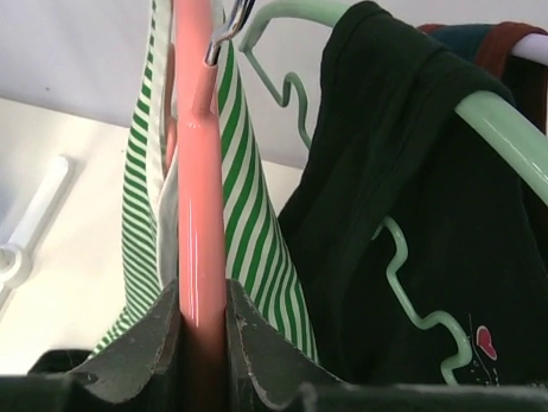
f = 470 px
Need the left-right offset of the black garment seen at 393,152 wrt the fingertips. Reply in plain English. Roughly 6.5 cm right.
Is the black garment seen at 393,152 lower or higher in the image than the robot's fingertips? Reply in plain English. In the image, the black garment seen at 393,152 appears higher than the robot's fingertips.
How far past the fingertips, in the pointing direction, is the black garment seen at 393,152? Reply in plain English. About 4.3 cm.
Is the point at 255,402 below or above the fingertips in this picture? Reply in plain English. In the picture, the point at 255,402 is below the fingertips.
